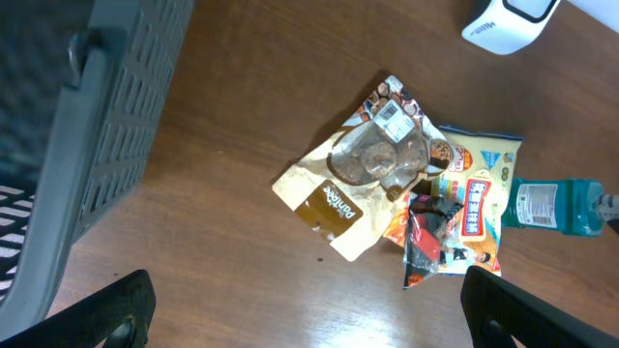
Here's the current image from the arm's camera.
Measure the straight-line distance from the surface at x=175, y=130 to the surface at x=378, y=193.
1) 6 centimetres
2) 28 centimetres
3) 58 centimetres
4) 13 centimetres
2) 28 centimetres
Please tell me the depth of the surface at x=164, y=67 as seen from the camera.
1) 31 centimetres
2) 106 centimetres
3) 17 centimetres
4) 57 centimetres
1) 31 centimetres
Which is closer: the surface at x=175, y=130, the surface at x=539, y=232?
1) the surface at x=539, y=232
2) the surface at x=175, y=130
2) the surface at x=175, y=130
